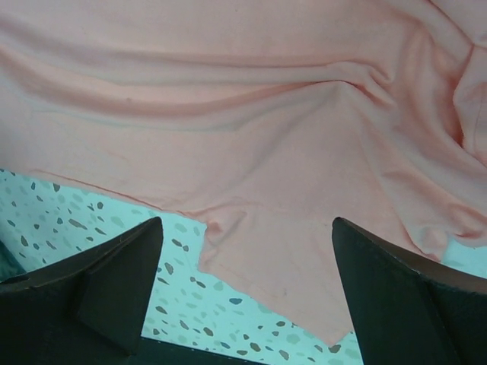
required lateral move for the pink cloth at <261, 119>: right
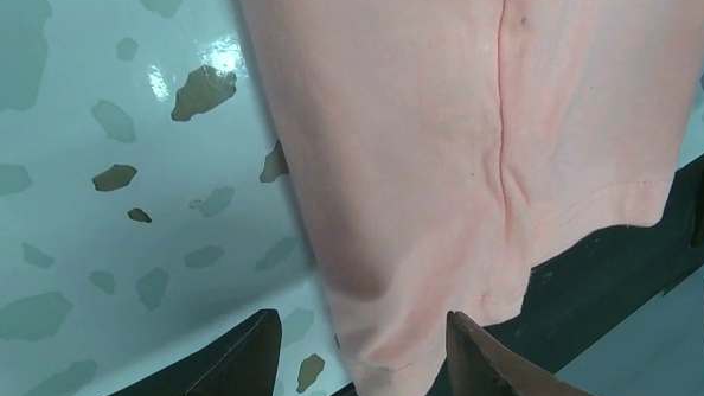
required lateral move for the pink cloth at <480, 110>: right
